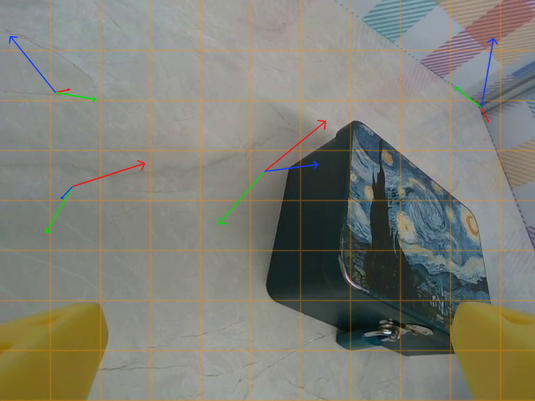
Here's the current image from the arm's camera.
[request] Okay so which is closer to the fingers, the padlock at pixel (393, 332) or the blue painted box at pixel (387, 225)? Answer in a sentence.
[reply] The jaws are nearer to one of the padlock at pixel (393, 332) and the blue painted box at pixel (387, 225), namely the blue painted box.
